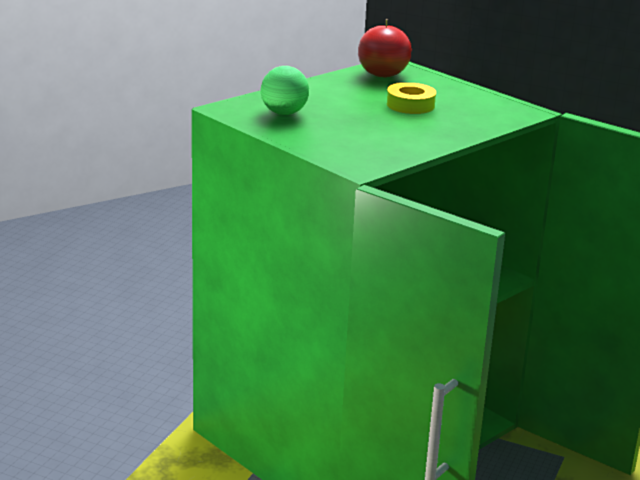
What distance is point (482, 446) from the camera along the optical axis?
1600mm

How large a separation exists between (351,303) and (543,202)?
34.6cm

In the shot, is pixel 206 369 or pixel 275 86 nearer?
pixel 275 86

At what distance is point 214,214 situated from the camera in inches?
56.51

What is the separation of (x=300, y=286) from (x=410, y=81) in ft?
1.13

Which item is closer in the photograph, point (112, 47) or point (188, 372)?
point (188, 372)

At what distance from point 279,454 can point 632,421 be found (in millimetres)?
451

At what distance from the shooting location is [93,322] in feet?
11.29

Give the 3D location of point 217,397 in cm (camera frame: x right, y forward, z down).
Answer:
(-13.2, 154.4, 20.2)

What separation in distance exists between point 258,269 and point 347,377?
17.5 centimetres

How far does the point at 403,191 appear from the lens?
1674mm

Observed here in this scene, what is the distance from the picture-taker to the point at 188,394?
3.13m

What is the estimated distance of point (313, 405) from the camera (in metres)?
1.40

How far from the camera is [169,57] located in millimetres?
4103

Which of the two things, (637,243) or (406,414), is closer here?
(406,414)

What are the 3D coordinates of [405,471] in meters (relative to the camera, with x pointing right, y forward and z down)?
(0.093, 1.313, 0.253)

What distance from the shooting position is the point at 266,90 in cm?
137.9
